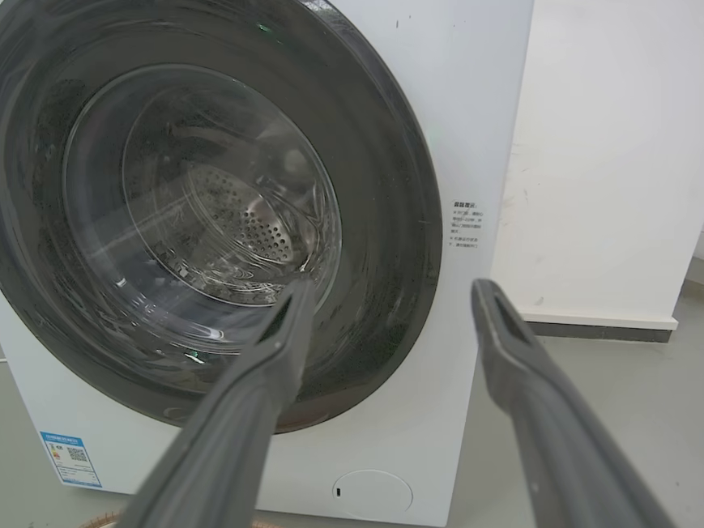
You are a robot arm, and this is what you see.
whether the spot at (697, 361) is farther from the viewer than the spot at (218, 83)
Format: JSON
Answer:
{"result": true}
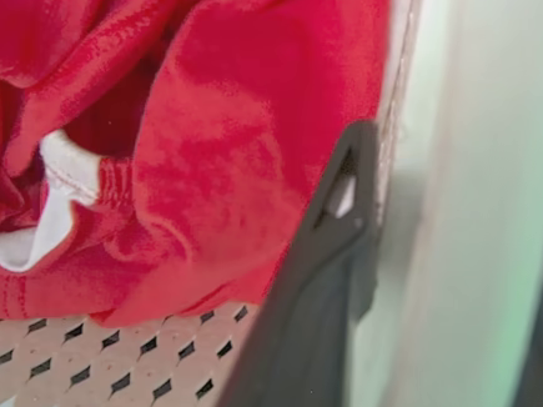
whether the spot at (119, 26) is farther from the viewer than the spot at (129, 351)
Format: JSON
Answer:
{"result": false}
